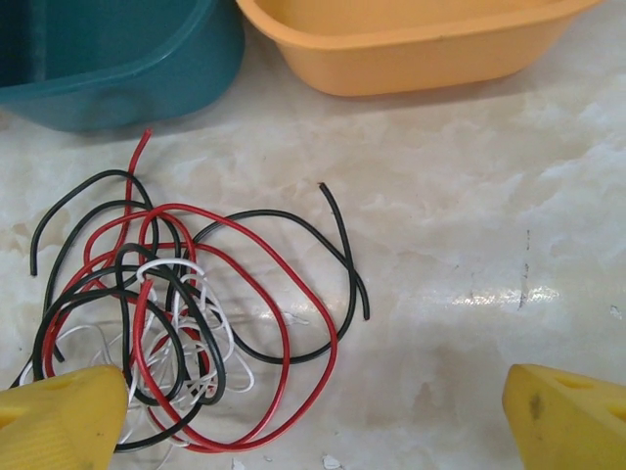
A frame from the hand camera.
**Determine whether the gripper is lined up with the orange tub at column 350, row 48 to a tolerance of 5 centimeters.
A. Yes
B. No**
B

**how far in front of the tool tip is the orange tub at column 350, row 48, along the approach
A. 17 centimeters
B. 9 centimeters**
B

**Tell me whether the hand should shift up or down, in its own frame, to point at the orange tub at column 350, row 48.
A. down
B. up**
B

